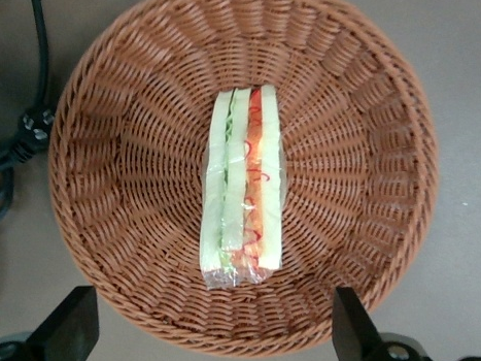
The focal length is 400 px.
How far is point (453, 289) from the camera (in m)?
0.367
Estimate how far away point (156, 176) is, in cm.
34.3
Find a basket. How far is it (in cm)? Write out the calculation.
Position in the image: (207, 37)
Edge pixels: (49, 166), (436, 166)
Span in pixels = 436 - 49 = 387 px
True span ~ 29.0 cm
Distance from the camera = focal length * true span / span in pixels = 400 * 29.0 / 387 = 30.0 cm
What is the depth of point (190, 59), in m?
0.330
